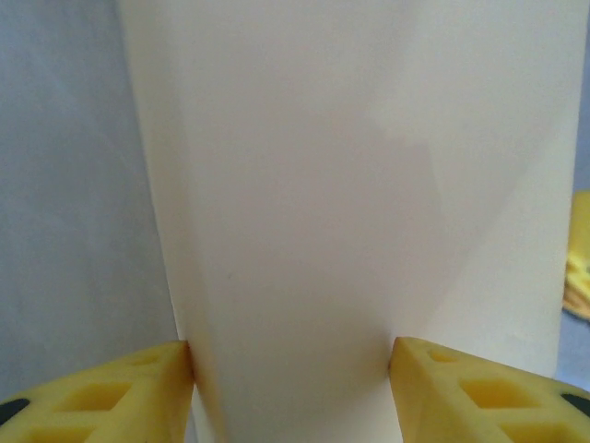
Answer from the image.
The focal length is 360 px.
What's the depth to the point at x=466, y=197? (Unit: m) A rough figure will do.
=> Its depth is about 0.11 meters.
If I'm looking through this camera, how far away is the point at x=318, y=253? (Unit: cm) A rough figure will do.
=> It's about 9 centimeters away.
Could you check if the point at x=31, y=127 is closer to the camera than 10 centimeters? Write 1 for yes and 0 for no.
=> 1
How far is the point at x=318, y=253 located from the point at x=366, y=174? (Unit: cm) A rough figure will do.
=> It's about 2 centimeters.
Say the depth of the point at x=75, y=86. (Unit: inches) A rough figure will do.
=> Roughly 3 inches from the viewpoint.
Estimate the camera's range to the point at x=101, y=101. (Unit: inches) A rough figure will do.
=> Roughly 3 inches from the viewpoint.
